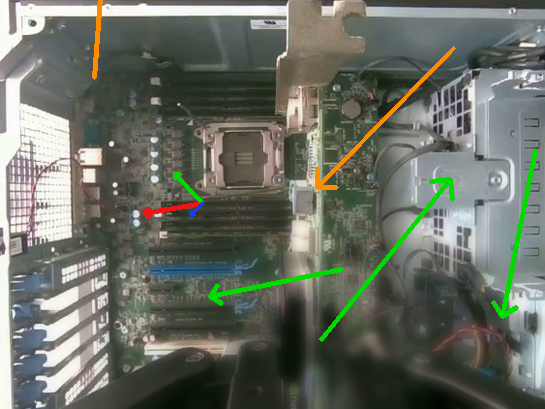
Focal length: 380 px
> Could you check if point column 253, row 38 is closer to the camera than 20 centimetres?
no
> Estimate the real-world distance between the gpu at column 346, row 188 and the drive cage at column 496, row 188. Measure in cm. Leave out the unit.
14.0
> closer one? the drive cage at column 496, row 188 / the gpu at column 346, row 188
drive cage
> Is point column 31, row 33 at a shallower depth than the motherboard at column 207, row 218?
yes
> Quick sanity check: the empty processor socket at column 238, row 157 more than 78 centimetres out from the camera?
no
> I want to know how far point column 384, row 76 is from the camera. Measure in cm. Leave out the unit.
40.8
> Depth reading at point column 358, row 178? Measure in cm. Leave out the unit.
40.4
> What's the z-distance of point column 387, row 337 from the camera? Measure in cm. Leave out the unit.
40.6
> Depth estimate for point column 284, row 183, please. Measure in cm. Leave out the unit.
40.2
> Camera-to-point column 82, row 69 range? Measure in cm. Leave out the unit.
33.2
